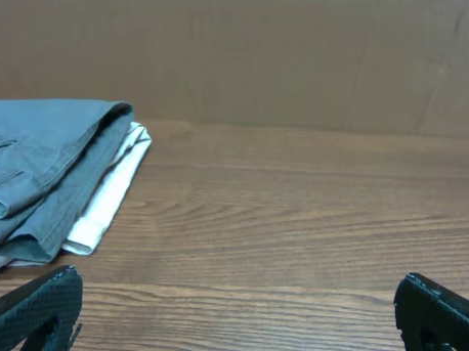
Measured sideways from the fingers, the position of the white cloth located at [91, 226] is 15.1 centimeters to the left.
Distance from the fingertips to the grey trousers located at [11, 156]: 33.2 centimeters.
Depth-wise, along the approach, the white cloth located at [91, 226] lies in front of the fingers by 20.3 centimeters.
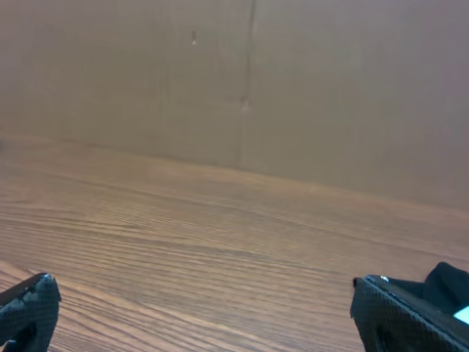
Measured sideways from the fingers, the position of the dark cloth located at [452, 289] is 26.4 centimeters to the right.
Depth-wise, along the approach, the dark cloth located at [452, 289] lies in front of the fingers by 18.5 centimeters.
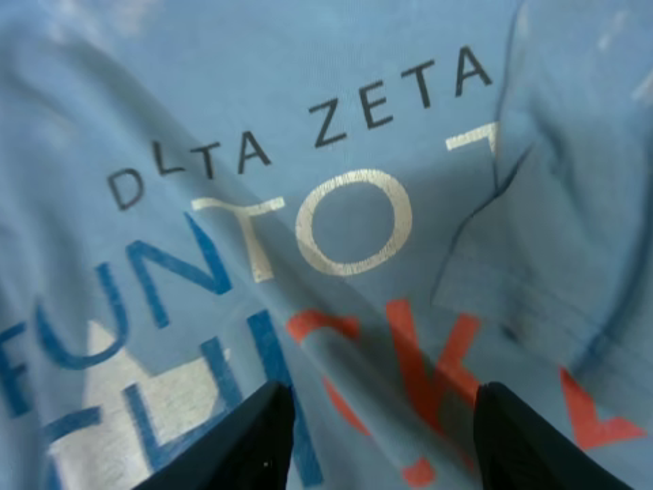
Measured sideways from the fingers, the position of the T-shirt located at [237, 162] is 5.1 centimeters to the left.
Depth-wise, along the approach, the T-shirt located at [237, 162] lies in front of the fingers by 7.9 centimeters.
